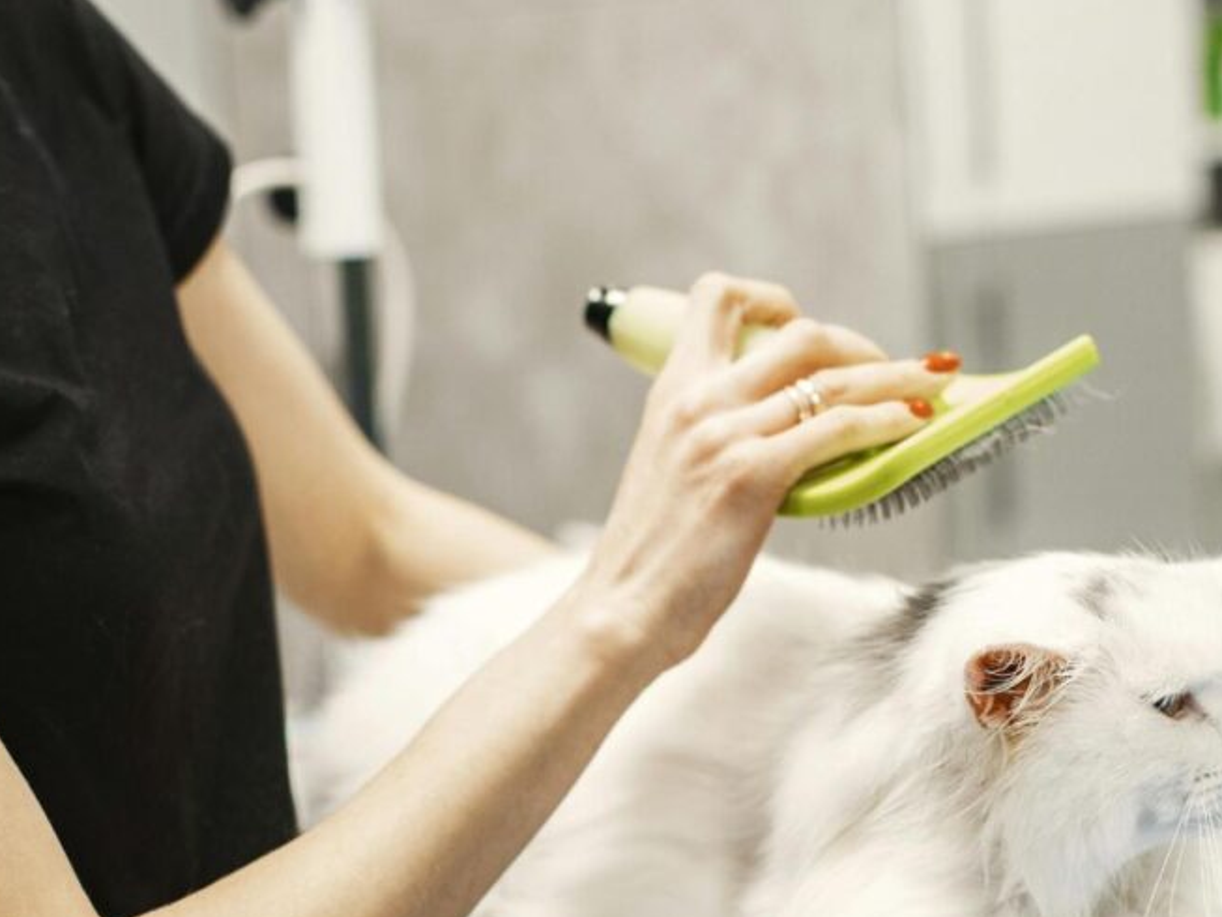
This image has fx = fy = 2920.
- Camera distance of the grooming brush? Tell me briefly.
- Roughly 994 millimeters from the viewpoint.
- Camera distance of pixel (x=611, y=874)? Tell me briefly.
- Roughly 1052 millimeters from the viewpoint.
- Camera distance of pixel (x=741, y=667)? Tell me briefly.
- Roughly 1083 millimeters from the viewpoint.
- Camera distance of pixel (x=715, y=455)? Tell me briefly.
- Roughly 1000 millimeters from the viewpoint.
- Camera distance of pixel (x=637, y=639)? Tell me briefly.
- Roughly 991 millimeters from the viewpoint.
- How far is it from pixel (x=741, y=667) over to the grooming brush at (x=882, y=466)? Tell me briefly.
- Roughly 122 millimeters.
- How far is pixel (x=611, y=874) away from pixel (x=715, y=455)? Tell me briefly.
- Around 161 millimeters, point to point.
